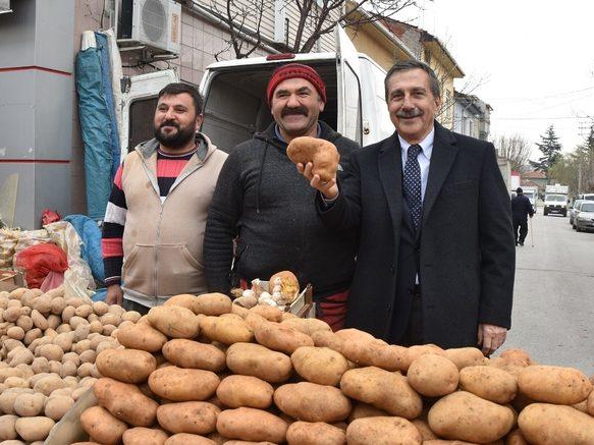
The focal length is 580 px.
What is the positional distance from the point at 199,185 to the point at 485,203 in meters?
1.70

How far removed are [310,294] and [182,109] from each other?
5.08 feet

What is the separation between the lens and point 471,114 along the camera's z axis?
151 feet

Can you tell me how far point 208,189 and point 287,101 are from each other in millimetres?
825

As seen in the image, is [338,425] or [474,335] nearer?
[338,425]

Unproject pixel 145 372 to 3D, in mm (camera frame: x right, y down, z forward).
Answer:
(-503, 496, 1915)

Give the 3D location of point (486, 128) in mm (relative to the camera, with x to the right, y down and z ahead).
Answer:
(19557, -9674, 59836)

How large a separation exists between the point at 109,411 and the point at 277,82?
6.35 feet

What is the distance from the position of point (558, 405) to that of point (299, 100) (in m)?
2.01

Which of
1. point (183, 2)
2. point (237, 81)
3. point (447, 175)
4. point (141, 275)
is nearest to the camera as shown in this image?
point (447, 175)

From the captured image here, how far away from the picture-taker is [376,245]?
9.32 ft

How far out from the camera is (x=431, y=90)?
2823 millimetres

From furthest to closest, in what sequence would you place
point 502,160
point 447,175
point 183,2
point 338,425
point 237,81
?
point 502,160
point 183,2
point 237,81
point 447,175
point 338,425

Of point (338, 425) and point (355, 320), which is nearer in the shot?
point (338, 425)

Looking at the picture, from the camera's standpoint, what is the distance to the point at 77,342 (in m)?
3.13

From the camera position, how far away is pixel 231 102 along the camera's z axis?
649 centimetres

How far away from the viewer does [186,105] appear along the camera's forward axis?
11.9 feet

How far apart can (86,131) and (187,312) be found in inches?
246

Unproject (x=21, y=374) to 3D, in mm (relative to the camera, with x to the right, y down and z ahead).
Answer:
(-1302, 718, 2735)

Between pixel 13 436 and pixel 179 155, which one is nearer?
pixel 13 436

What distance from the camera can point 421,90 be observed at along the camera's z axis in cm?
278

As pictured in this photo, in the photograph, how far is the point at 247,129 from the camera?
7.06m

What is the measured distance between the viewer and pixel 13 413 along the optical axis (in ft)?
7.56
